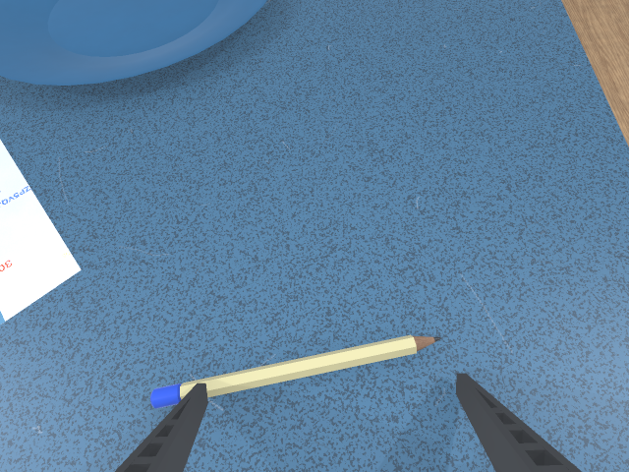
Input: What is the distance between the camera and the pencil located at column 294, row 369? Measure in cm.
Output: 16.5 centimetres
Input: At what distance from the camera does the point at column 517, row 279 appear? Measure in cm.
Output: 18.6 centimetres
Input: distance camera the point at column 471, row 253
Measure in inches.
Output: 7.7 inches
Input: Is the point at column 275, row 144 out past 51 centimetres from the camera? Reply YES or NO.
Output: NO
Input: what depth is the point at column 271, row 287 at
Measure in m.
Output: 0.193 metres
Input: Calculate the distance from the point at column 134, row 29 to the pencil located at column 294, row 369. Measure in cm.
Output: 30.2 centimetres
